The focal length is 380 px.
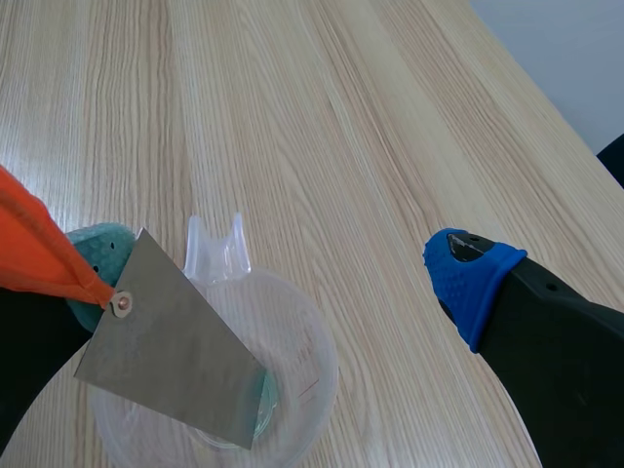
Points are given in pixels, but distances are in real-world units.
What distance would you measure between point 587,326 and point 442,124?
34.7 cm

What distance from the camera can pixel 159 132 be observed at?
332mm

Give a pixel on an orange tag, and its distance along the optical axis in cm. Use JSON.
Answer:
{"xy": [39, 249], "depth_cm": 7.7}

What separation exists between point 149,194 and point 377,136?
0.209 m

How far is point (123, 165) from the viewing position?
30.8cm

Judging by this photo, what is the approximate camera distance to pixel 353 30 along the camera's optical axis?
0.458 meters

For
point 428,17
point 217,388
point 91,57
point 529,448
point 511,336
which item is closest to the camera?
point 511,336

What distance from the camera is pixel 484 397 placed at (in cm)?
24.3

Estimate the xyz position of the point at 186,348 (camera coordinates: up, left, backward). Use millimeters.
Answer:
(-39, 44, -126)

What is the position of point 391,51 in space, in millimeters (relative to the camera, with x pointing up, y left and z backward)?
(212, -86, -445)

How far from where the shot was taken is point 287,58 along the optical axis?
41.1cm

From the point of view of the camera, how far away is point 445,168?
35.0 centimetres

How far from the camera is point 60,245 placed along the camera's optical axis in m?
0.079

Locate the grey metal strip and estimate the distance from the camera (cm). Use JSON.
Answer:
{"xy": [172, 341], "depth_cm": 11.8}

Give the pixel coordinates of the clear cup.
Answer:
(313, 363)

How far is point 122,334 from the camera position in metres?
0.096

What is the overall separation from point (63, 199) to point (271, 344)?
192mm

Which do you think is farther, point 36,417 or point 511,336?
point 36,417

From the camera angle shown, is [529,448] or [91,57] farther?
[91,57]

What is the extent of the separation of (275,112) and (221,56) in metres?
0.101
